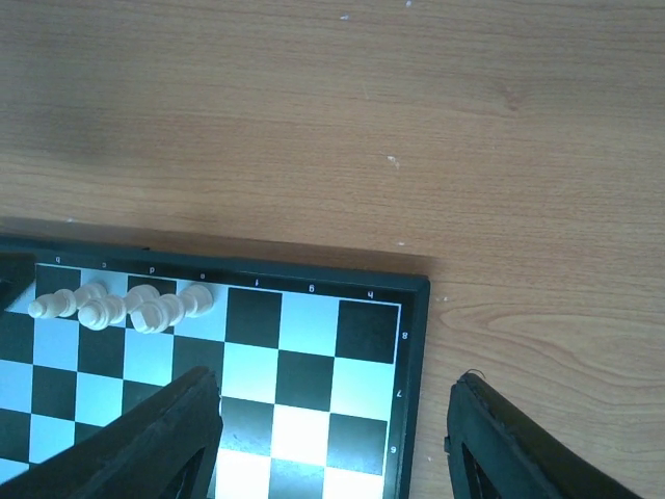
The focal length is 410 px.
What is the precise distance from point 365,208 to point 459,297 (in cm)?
7.2

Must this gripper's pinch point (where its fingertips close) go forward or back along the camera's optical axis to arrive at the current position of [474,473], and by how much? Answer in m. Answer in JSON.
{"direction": "back", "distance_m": 0.017}

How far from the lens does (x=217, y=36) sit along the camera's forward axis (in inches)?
9.40

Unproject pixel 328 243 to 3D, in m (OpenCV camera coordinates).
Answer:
(-0.002, -0.003, 0.235)

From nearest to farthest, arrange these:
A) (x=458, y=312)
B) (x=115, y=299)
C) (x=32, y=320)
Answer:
(x=115, y=299), (x=458, y=312), (x=32, y=320)

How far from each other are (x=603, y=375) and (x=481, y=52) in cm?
18.4

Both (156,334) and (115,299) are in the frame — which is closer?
(115,299)

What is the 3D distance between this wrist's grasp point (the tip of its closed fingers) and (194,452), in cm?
3.3

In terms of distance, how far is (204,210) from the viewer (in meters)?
0.25

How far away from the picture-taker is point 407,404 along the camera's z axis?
0.706 ft

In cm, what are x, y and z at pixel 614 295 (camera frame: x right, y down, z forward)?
(14.8, 2.5, 21.2)

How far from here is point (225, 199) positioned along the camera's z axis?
0.24m

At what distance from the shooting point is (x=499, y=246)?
0.22 metres

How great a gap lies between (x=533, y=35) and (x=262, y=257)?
0.19 m

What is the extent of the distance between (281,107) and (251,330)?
128 mm

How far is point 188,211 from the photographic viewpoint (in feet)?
0.81

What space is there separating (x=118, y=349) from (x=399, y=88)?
0.729ft

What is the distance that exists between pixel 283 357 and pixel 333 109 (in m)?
0.14

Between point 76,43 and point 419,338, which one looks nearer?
point 419,338

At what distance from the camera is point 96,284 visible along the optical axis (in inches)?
9.43

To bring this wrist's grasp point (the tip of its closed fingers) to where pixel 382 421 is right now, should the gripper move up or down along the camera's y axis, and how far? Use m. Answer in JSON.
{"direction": "down", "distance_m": 0.059}

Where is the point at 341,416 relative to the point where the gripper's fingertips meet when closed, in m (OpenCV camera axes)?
(0.003, 0.058, 0.127)

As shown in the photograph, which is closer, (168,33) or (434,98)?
(434,98)

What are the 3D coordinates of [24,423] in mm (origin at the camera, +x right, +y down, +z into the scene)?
(-195, 111, 255)

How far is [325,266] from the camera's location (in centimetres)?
23.6

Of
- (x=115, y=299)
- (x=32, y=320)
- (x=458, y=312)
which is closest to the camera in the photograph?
(x=115, y=299)

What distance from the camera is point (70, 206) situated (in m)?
0.26
